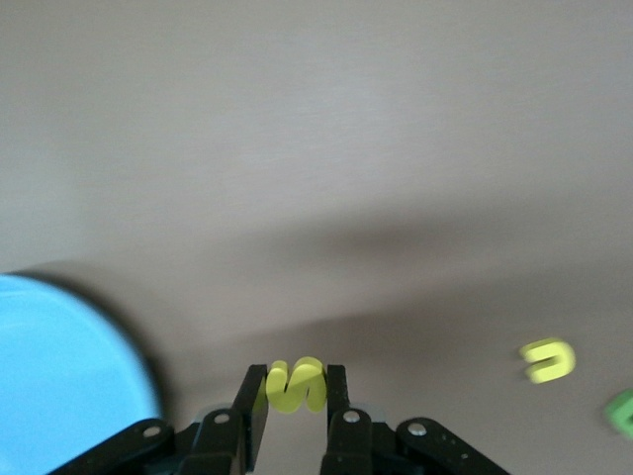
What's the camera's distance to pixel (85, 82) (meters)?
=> Roughly 0.231 meters
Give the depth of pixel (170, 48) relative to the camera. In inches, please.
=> Roughly 8.9 inches
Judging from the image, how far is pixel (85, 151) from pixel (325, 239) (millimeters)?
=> Roughly 160 millimeters
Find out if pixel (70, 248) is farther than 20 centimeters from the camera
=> Yes
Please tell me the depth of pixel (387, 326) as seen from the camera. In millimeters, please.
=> Roughly 241 millimeters
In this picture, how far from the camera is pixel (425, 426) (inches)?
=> Roughly 4.3 inches
